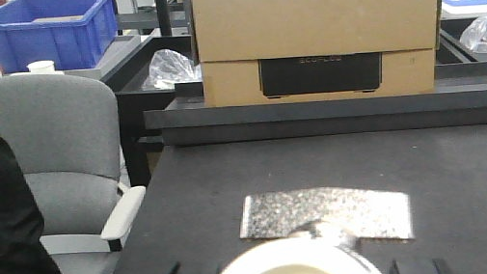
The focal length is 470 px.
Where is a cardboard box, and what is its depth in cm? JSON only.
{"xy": [333, 41], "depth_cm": 89.8}
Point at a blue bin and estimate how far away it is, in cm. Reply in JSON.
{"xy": [75, 44], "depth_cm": 139.7}
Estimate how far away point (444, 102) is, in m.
0.943
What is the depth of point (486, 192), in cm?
75.8
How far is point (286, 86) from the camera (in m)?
0.925
